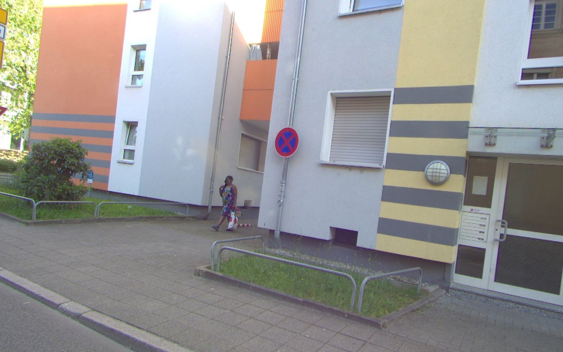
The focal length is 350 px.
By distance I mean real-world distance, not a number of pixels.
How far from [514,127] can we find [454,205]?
55.6 inches

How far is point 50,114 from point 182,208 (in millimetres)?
8240

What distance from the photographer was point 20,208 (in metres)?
9.08

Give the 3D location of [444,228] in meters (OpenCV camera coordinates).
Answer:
(2.64, 0.82, 5.65)

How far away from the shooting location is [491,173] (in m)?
5.79

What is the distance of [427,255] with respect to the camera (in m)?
5.76

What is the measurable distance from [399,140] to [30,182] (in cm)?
907

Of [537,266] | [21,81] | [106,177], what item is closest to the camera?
[537,266]

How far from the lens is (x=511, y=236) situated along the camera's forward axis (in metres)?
5.55

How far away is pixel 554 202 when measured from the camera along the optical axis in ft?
23.1

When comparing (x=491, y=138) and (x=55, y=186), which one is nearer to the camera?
(x=491, y=138)

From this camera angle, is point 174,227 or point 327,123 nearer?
point 327,123

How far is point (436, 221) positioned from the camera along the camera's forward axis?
576 centimetres

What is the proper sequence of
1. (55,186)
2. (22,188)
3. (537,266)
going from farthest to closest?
(22,188) > (55,186) > (537,266)

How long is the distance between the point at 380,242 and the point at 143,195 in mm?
9738

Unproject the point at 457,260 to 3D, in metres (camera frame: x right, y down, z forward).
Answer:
(3.01, 1.38, 5.91)

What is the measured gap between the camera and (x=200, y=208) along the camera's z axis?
1215 centimetres

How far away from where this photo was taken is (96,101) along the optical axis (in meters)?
14.6

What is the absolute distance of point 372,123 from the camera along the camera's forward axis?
6806 millimetres

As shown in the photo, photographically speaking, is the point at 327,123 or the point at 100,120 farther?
the point at 100,120

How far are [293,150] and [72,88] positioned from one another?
1257 centimetres

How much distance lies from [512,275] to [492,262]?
33cm

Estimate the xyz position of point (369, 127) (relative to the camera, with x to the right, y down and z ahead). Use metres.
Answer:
(1.69, -0.88, 6.82)
